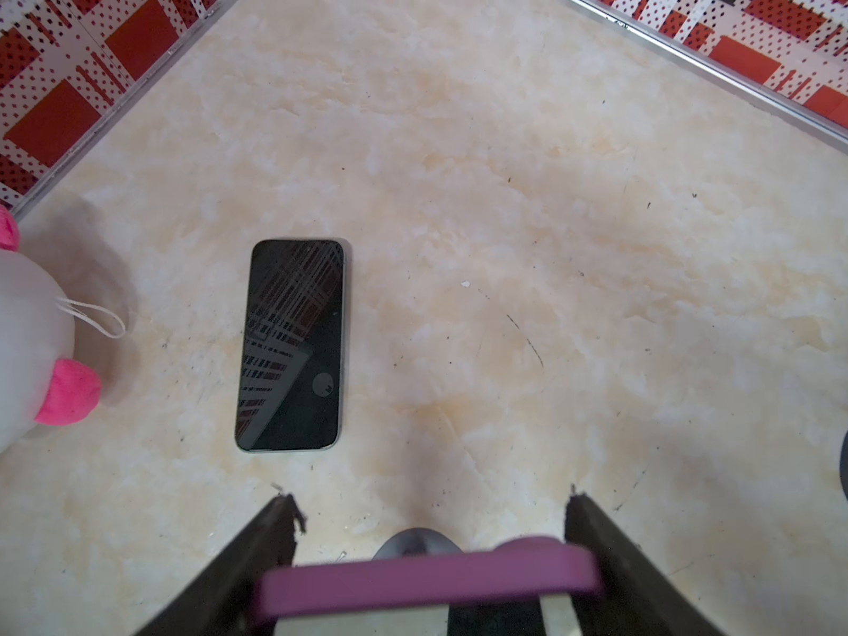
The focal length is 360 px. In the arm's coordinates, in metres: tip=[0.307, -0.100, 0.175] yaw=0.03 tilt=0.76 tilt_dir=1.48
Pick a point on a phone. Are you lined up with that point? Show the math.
Phone: at (290, 380)
Going straight down, the gripper lands at: (427, 521)
Offset right in the image ~ -0.080 m
Offset up in the image ~ 0.053 m
Image right, in the arm's axes = (cos(yaw), sin(yaw)) = (cos(0.03), sin(0.03)) = (1.000, 0.030)
Image up, in the arm's axes = (-sin(yaw), cos(yaw)) = (-0.030, 1.000)
Move = offset right * image right + offset up * image up = -0.080 * (1.000, 0.030) + 0.053 * (-0.030, 1.000) = (-0.082, 0.051) m
Goal = tip + move = (0.307, -0.100) + (-0.082, 0.051) = (0.225, -0.049) m
Distance to move = sqrt((-0.082)**2 + 0.051**2) = 0.097 m
Lined up (within 0.02 m)? 0.097 >= 0.02, so no
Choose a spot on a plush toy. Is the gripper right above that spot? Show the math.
Plush toy: at (7, 350)
Going straight down, the gripper lands at: (427, 521)
Offset right in the image ~ -0.220 m
Offset up in the image ~ 0.063 m
Image right, in the arm's axes = (cos(yaw), sin(yaw)) = (cos(0.03), sin(0.03)) = (1.000, 0.030)
Image up, in the arm's axes = (-sin(yaw), cos(yaw)) = (-0.030, 1.000)
Move = offset right * image right + offset up * image up = -0.220 * (1.000, 0.030) + 0.063 * (-0.030, 1.000) = (-0.222, 0.056) m
Goal = tip + move = (0.307, -0.100) + (-0.222, 0.056) = (0.085, -0.044) m
Distance to move = sqrt((-0.222)**2 + 0.056**2) = 0.229 m
Lined up (within 0.02 m)? 0.229 >= 0.02, so no
